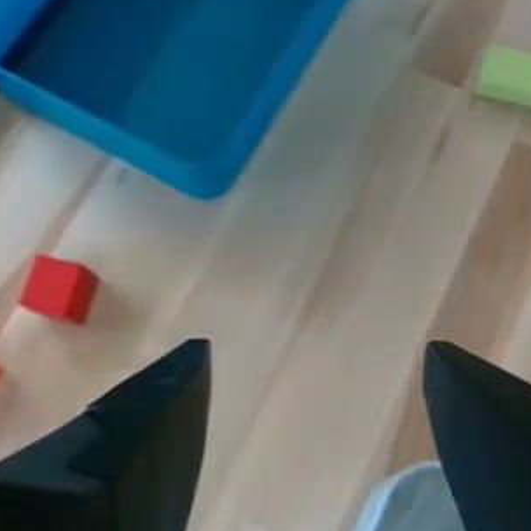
(1) Would you say the red cube near (x=56, y=287) is narrower than 20 millimetres? True or false?
Solution: false
(2) right or left: to end up in the horizontal centre of the frame, which way does the red cube near (x=56, y=287) move?
Solution: right
